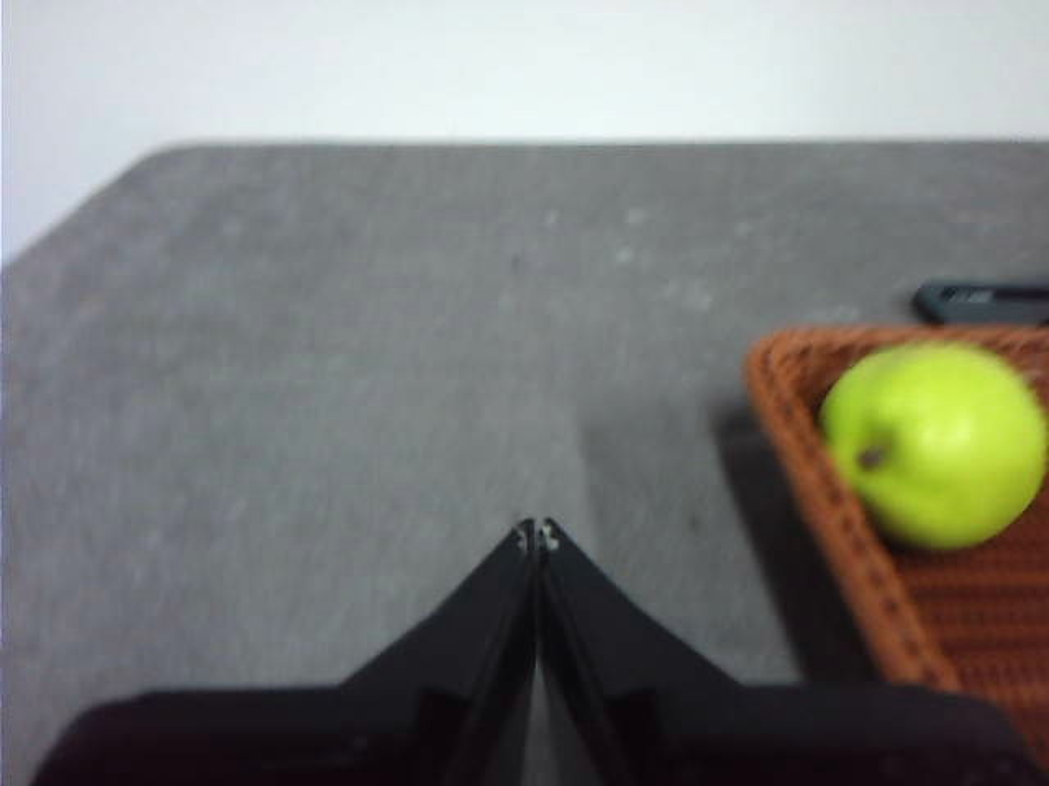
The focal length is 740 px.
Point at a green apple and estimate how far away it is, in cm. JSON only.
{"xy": [935, 426], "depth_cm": 23.5}
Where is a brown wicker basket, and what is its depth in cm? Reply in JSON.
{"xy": [956, 621], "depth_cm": 24.8}
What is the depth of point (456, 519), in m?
0.304
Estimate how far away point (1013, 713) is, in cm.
22.1
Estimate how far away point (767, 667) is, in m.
0.250
